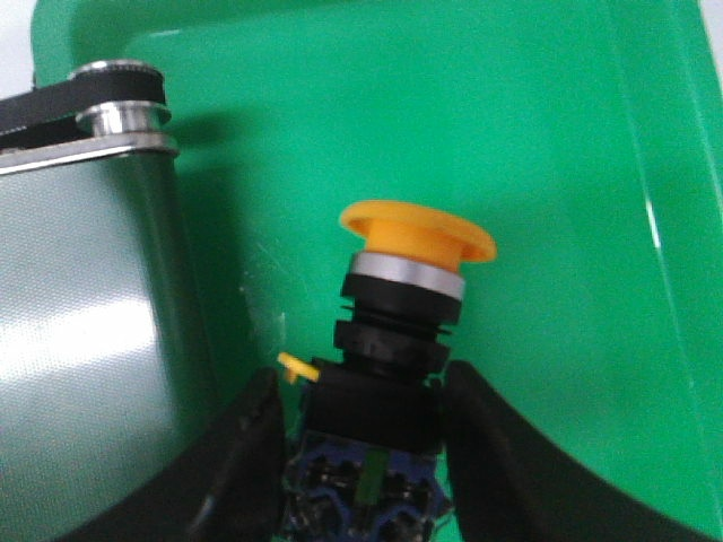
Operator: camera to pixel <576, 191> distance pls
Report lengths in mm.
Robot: about 253mm
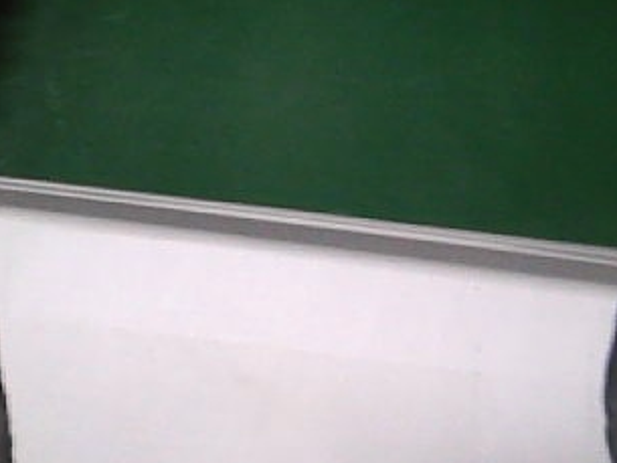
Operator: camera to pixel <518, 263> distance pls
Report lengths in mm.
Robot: about 307mm
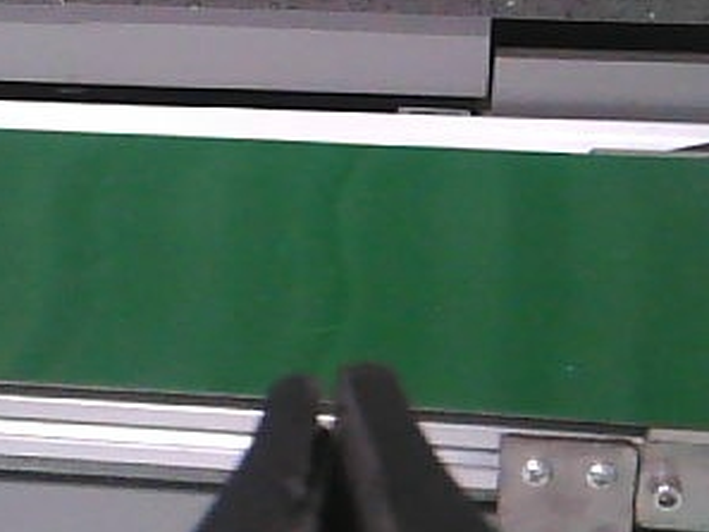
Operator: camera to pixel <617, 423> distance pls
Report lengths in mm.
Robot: about 302mm
